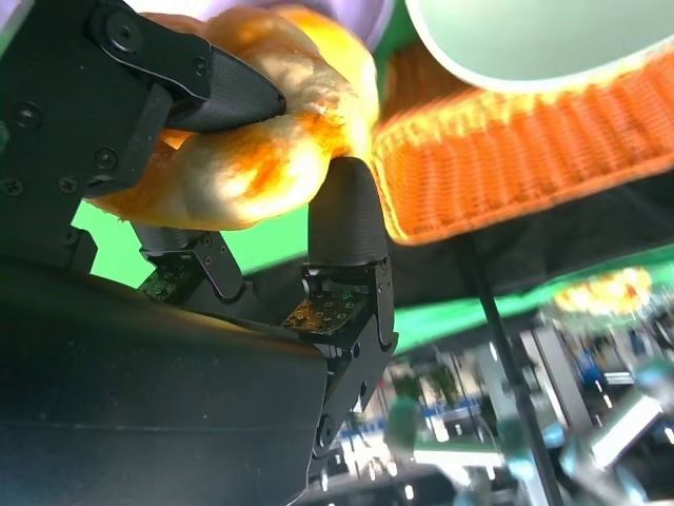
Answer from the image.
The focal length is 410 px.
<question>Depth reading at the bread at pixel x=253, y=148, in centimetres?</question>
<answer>9.1</answer>
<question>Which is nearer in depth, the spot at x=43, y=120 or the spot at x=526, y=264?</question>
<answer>spot at x=43, y=120</answer>
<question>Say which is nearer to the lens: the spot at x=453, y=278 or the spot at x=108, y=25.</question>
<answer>spot at x=108, y=25</answer>
